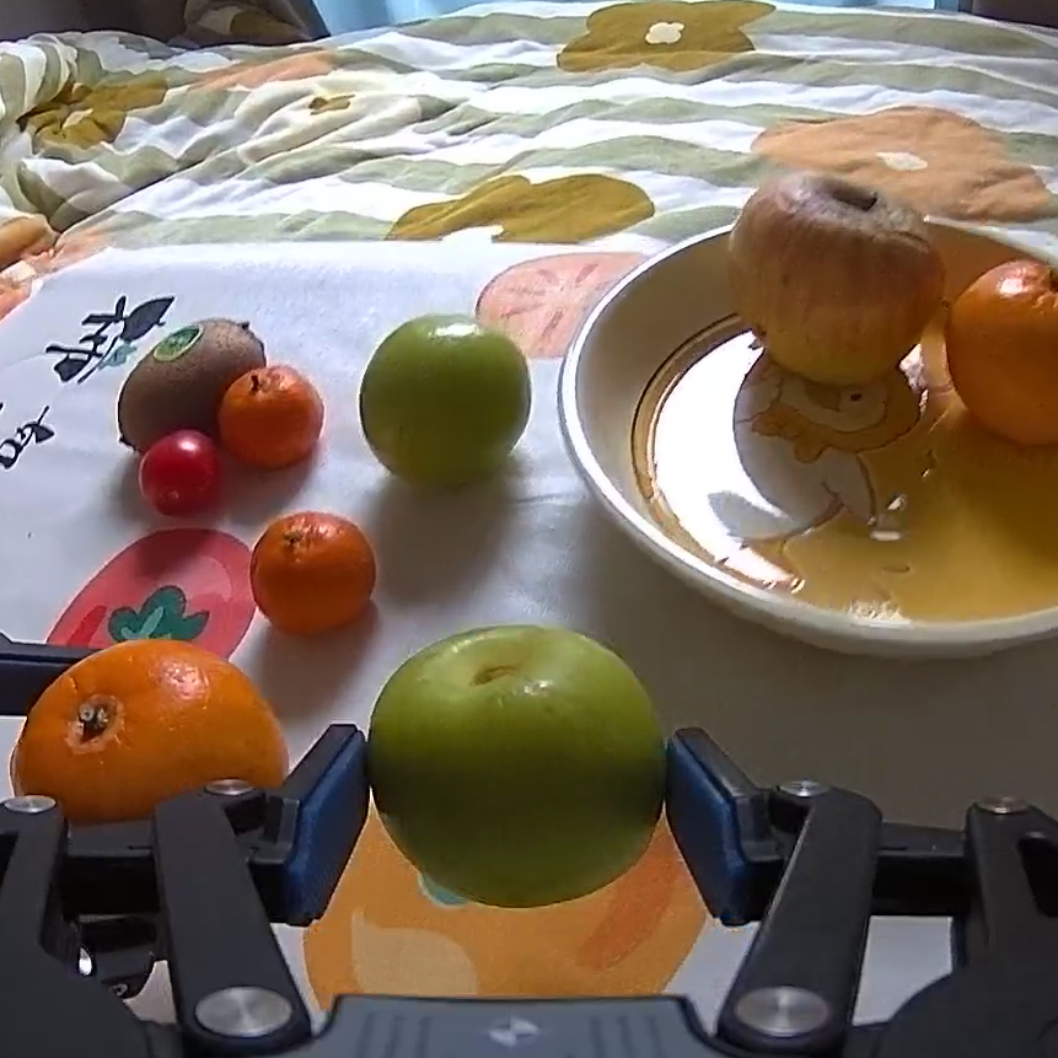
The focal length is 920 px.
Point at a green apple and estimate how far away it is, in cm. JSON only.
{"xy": [513, 747], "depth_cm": 12.6}
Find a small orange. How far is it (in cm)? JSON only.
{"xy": [138, 725], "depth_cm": 15.6}
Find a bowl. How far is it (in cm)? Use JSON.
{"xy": [670, 297], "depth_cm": 31.1}
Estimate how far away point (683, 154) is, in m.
0.821
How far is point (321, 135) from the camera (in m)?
1.040
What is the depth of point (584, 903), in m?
0.195
